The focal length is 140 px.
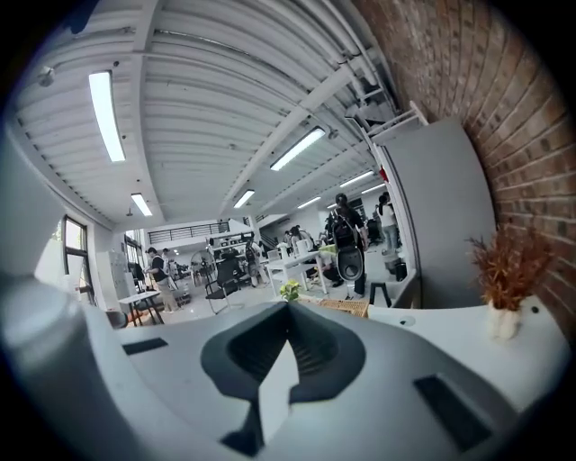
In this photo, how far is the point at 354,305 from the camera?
0.40 meters

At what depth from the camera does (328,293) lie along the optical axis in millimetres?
2321

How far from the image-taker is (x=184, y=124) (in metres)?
1.29

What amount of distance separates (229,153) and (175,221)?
336.5 cm

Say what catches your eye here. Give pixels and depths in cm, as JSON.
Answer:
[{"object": "box", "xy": [347, 307], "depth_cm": 41.5}]

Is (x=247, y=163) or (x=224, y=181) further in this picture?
(x=224, y=181)

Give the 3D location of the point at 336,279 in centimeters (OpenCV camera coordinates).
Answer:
(95.0, 95.5, 262.5)

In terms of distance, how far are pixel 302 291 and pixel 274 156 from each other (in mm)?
2967

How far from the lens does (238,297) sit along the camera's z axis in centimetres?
317.8

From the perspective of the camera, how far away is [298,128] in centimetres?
206.6

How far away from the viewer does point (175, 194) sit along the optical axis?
2835 millimetres

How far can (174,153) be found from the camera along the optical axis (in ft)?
5.51

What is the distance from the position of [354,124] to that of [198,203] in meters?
4.53

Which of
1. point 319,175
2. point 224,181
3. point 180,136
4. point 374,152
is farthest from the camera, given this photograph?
point 319,175

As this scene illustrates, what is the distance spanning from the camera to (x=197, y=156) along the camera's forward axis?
2.00 m

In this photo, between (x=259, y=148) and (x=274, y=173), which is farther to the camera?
(x=274, y=173)

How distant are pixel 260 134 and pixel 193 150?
118.1 cm

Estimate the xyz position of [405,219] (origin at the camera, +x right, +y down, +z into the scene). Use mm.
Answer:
(656, -77, 635)
